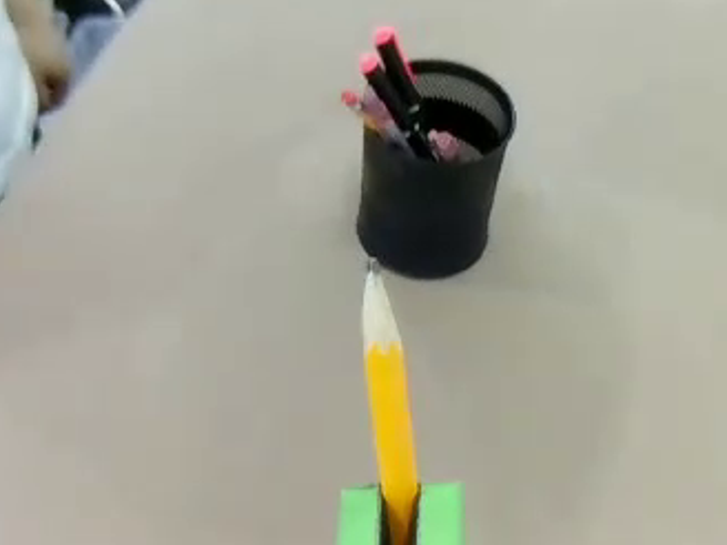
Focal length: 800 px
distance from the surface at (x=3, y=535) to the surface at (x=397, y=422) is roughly 0.327 m
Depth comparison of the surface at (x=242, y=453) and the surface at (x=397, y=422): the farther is the surface at (x=242, y=453).
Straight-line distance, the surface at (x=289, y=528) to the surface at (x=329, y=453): 0.046 m.
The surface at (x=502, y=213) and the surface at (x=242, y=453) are 0.225 m apart.
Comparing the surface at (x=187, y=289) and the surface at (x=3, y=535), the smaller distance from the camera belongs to the surface at (x=3, y=535).
